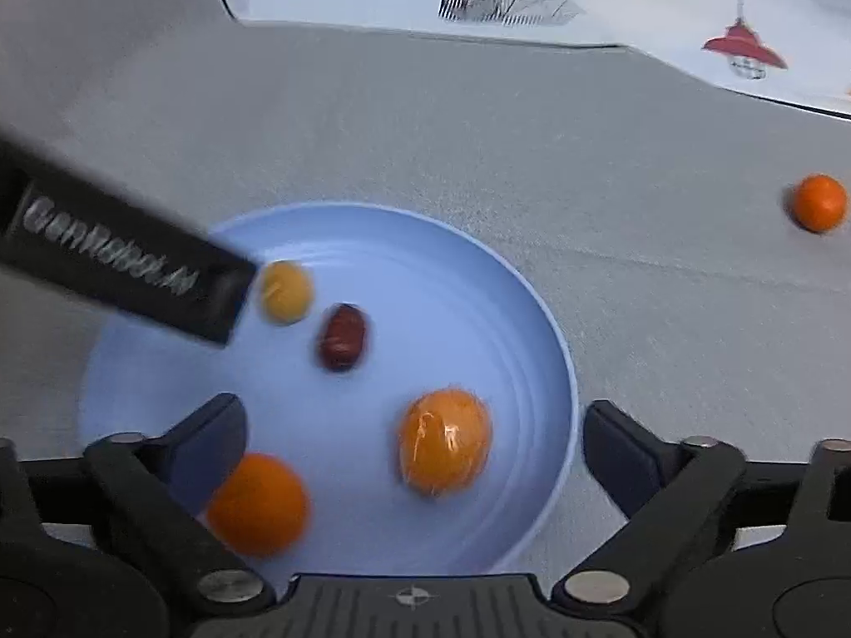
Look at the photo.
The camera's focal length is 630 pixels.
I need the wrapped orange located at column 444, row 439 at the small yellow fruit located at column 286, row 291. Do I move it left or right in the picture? left
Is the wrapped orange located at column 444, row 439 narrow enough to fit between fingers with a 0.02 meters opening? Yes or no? No
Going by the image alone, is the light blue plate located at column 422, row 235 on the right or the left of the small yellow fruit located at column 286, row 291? right
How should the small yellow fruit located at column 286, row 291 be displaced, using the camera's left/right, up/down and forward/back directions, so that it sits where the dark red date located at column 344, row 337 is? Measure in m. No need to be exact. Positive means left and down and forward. -0.03, 0.02, -0.01
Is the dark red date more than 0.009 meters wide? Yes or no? Yes
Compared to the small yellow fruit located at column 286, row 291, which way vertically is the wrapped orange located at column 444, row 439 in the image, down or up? down
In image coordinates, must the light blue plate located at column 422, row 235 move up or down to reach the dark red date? down
